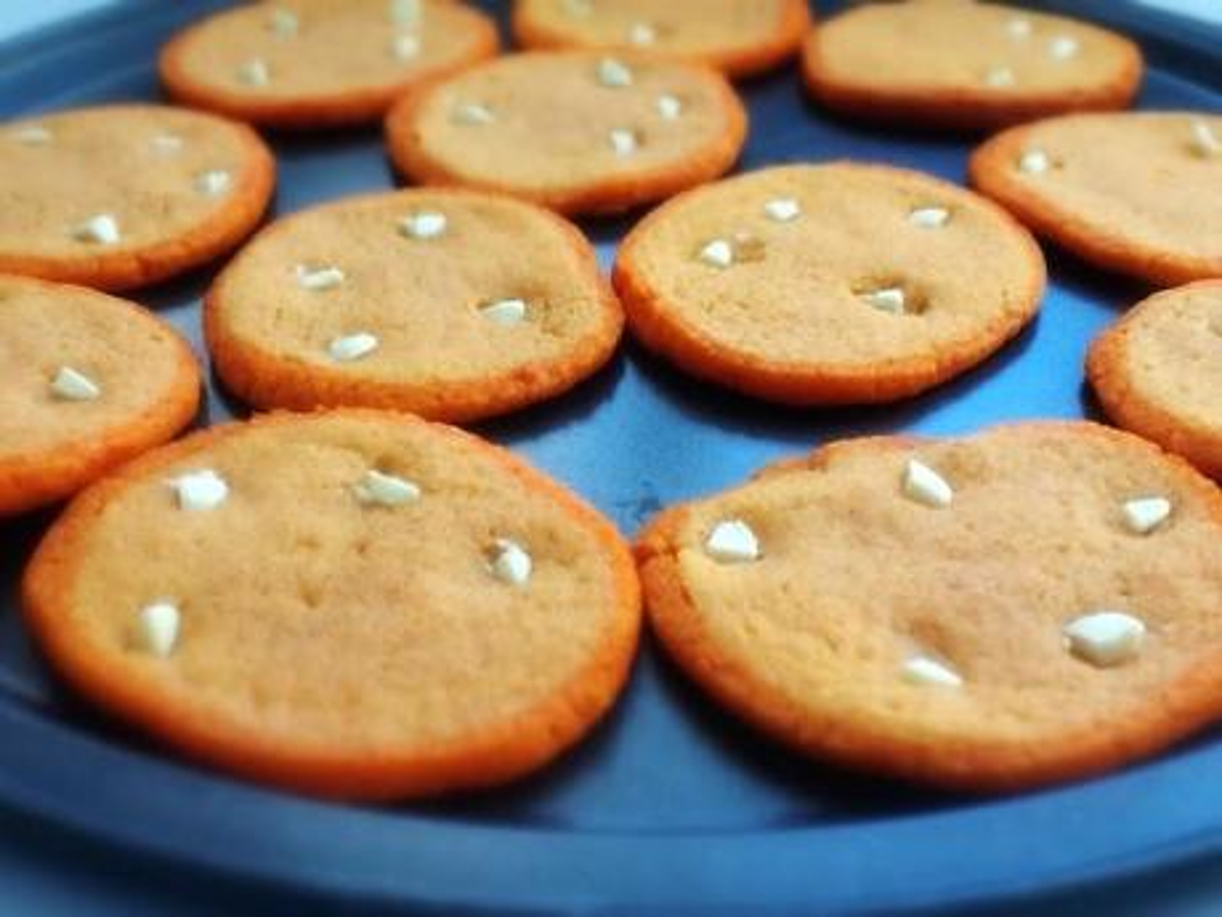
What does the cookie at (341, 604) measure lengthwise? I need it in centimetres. 7.3 cm
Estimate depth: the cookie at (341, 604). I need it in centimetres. 30.4 cm
